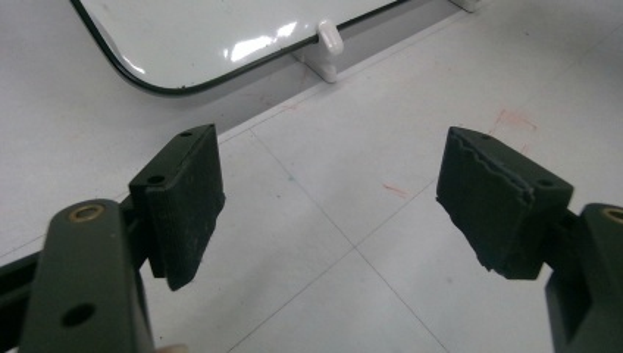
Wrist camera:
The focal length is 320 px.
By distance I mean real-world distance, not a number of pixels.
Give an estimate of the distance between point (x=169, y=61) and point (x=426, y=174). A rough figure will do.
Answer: 15 cm
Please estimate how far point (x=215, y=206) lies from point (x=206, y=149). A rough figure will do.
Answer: 2 cm
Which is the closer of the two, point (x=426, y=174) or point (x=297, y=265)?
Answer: point (x=297, y=265)
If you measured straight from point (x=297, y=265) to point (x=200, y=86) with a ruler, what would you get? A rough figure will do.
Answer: 10 cm
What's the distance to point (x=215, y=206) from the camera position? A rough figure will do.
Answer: 10 cm
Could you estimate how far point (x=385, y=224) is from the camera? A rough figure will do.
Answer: 17 cm
